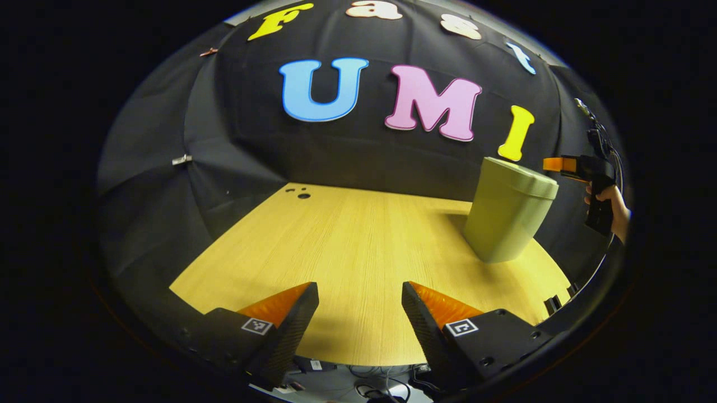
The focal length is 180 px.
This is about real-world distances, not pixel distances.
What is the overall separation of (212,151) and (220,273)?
2.025ft

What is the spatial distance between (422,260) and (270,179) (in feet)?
2.394

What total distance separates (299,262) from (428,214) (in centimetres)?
51.1

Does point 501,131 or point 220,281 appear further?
point 501,131

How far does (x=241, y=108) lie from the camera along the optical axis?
53.9 cm

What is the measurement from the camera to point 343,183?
772 millimetres

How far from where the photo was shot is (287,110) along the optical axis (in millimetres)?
561

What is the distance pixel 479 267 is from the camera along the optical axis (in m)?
0.388

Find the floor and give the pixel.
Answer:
(340, 382)

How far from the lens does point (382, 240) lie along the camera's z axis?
1.639 feet

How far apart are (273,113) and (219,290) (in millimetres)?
703

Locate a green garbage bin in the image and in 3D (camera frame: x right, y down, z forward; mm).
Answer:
(506, 216), at (347, 25, 316)

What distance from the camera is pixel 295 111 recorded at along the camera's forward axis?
0.564 m

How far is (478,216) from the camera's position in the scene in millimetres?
442

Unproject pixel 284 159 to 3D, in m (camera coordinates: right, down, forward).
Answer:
(-0.322, -0.235, 0.710)

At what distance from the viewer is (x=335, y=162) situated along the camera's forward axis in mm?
709

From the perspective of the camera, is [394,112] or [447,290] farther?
[394,112]

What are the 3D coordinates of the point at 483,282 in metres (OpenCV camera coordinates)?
(0.317, 0.220, 0.335)

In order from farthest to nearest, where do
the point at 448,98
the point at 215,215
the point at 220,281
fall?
the point at 215,215 > the point at 448,98 > the point at 220,281
